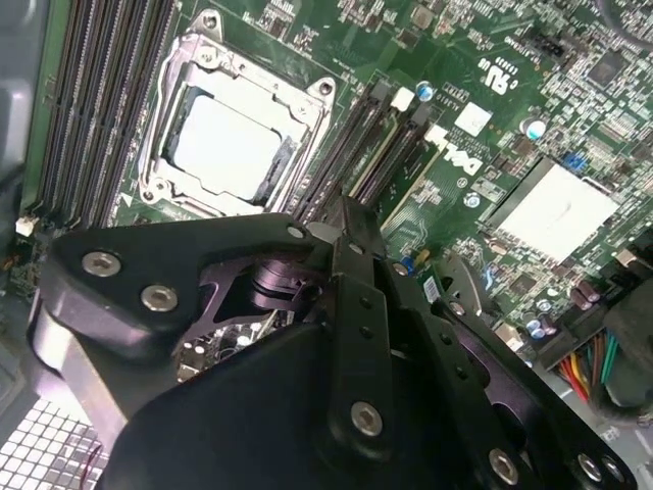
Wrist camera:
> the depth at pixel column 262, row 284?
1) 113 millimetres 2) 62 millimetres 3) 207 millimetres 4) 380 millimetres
1)
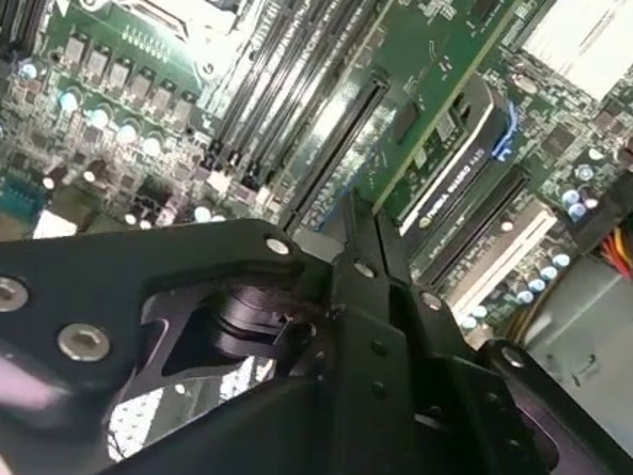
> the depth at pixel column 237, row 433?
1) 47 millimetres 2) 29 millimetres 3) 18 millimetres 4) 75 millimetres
4)
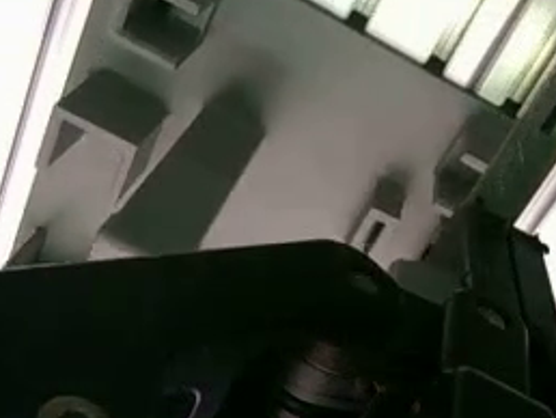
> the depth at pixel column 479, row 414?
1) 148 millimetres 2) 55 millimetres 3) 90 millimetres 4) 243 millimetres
3)
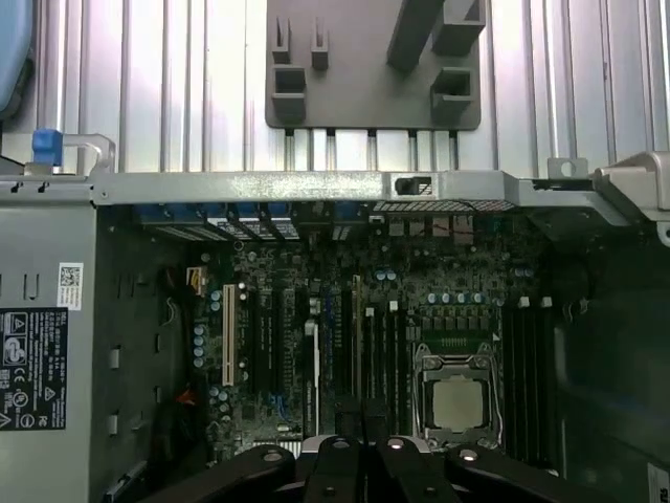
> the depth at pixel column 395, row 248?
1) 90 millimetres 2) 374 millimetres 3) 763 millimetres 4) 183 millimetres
2)
